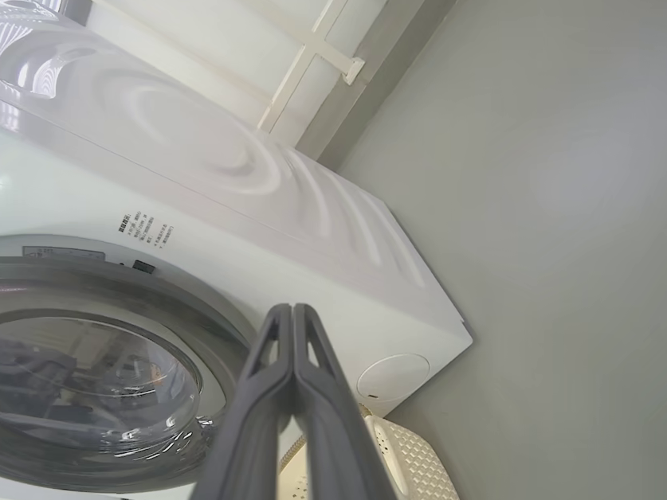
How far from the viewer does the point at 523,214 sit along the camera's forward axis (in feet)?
2.11

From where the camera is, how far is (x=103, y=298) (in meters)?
0.35

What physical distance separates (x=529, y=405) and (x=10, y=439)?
2.350ft

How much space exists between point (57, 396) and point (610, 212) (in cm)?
78.0

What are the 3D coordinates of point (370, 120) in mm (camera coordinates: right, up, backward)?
(100, 377, -1205)

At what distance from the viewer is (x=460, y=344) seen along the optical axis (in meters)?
0.58

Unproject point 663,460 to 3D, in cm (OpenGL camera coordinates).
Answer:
(30.7, -19.7, -37.8)

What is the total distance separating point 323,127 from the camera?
1272mm

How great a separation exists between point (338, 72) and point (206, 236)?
108.0 cm

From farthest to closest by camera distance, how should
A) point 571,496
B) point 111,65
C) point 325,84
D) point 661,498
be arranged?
point 325,84 → point 111,65 → point 571,496 → point 661,498

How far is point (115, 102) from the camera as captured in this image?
1.595 feet

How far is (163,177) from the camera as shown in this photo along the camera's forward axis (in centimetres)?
40.2

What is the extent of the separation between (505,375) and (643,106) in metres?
0.39

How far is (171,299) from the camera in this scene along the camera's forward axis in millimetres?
371

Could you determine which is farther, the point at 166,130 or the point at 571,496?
the point at 166,130

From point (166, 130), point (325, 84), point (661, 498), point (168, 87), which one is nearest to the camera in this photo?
point (661, 498)

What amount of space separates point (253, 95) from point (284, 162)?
0.67m

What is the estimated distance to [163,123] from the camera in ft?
1.74

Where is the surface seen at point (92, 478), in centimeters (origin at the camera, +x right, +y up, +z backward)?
(-37.9, -36.1, -54.3)

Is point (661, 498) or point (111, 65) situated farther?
point (111, 65)

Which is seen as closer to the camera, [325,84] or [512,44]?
[512,44]

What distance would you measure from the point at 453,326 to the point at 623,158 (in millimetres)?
303

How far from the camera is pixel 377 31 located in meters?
1.25
